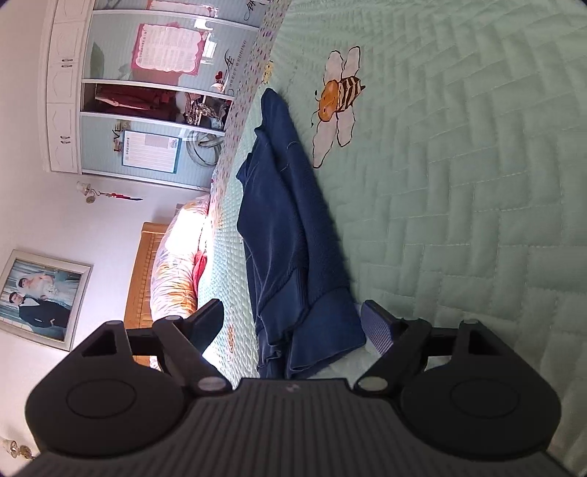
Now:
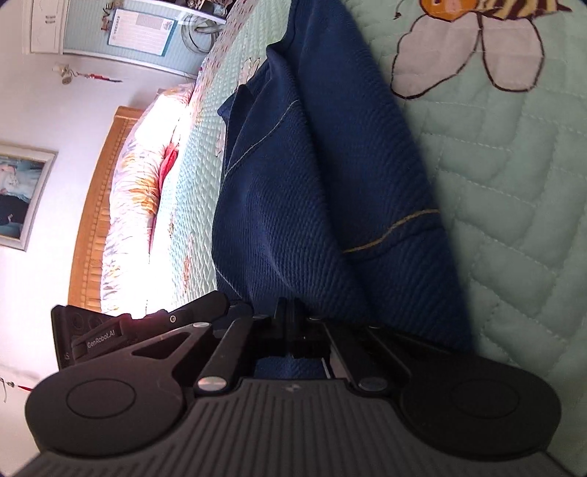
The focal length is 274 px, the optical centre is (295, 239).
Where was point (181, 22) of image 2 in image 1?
[184, 139]
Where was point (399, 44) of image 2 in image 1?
[313, 140]
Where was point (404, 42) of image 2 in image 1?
[315, 139]
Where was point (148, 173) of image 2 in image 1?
[183, 278]
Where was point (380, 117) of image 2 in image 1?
[306, 181]
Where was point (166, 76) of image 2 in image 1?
[182, 191]
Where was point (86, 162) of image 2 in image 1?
[121, 274]
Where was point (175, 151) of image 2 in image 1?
[204, 257]
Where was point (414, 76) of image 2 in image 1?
[319, 156]
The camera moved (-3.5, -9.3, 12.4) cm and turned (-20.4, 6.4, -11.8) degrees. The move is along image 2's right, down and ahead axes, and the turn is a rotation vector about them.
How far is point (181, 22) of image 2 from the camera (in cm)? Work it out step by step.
Same point in image 1: (184, 139)
Lens distortion: too large to triangulate
Depth by eye ≈ 159.5 cm
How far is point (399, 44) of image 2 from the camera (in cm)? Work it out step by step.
Same point in image 1: (313, 140)
Lens distortion: too large to triangulate
Depth by eye ≈ 11.5 cm
